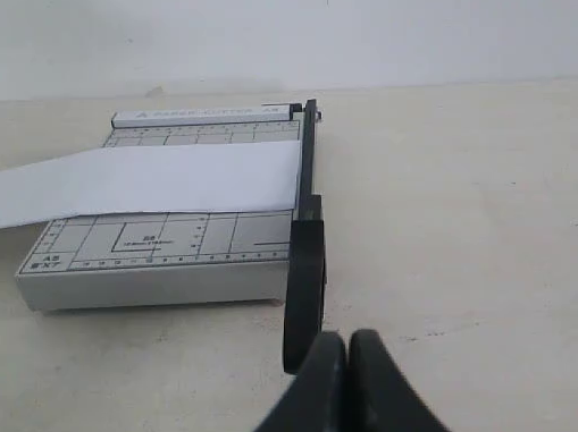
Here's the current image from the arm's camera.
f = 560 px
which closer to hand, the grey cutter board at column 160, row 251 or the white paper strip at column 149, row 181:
the grey cutter board
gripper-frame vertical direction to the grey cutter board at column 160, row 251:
down
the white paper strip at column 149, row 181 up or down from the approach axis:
down
